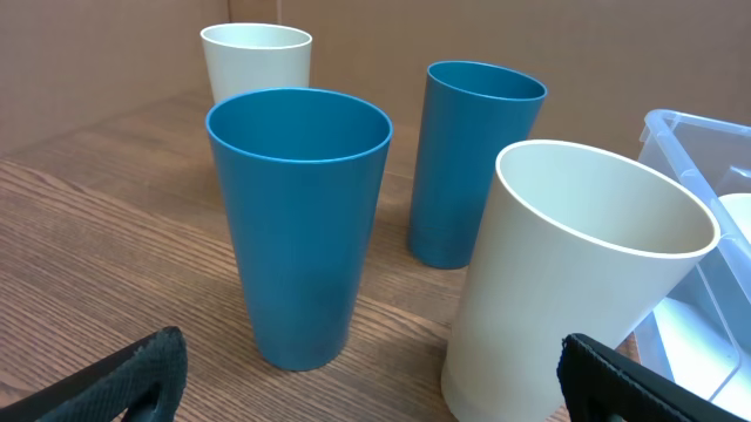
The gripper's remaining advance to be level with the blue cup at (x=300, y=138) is 0.161 m.
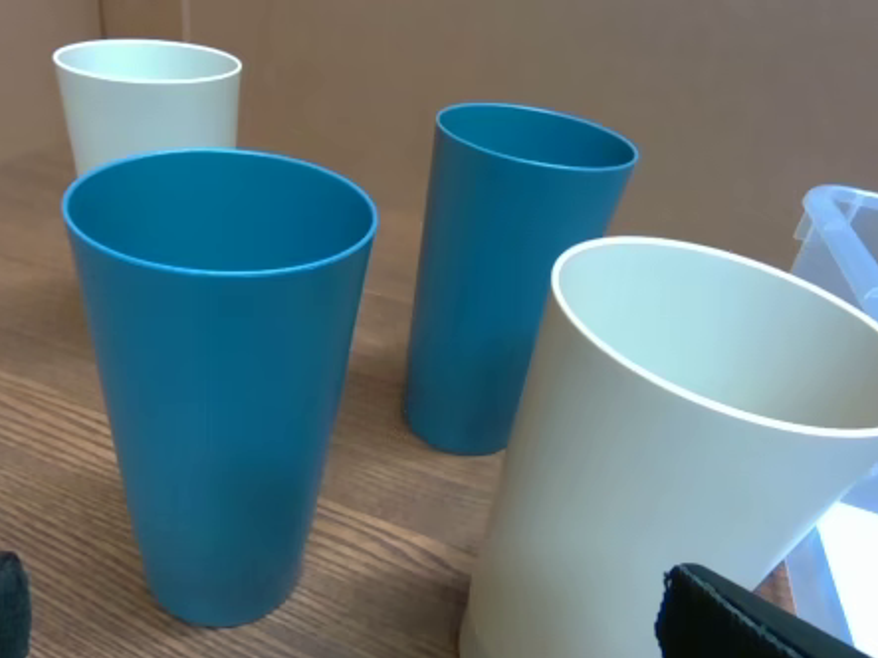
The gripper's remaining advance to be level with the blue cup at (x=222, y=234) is 0.162 m.
